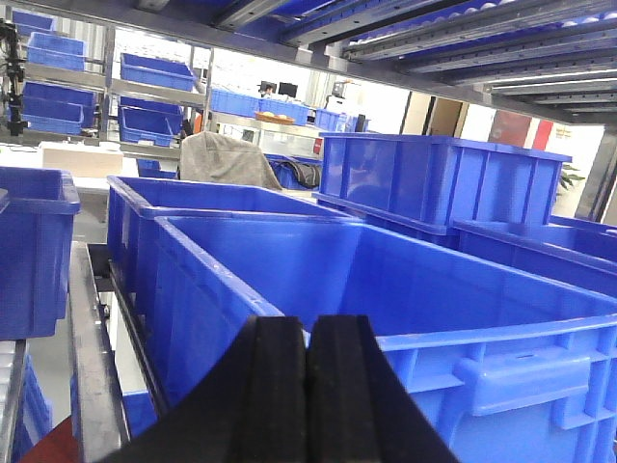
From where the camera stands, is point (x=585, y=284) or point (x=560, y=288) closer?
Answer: Point (x=560, y=288).
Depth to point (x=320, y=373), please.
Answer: 3.6 in.
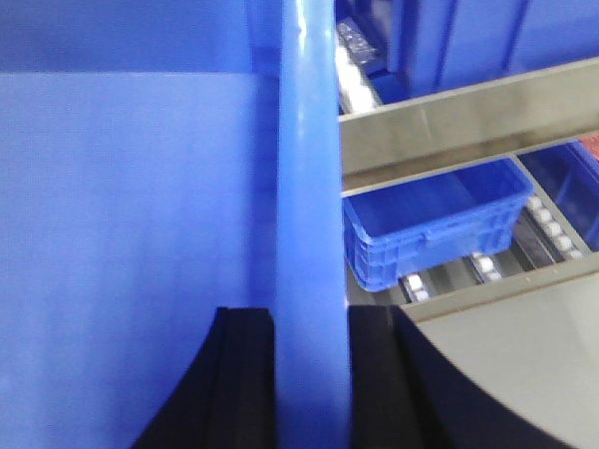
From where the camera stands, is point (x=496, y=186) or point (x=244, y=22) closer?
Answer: Point (x=244, y=22).
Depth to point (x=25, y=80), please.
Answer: 12.1 in.
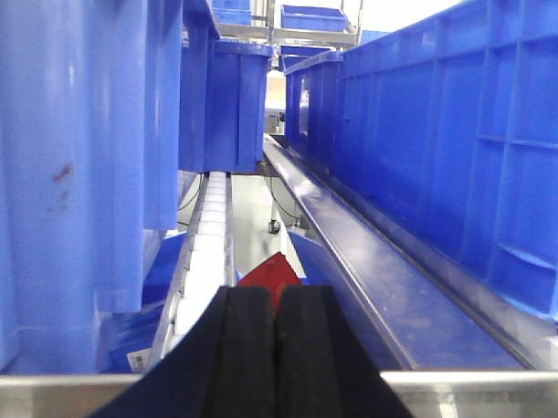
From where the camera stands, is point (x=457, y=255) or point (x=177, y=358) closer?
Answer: Point (x=177, y=358).
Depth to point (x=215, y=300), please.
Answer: 3.9 in.
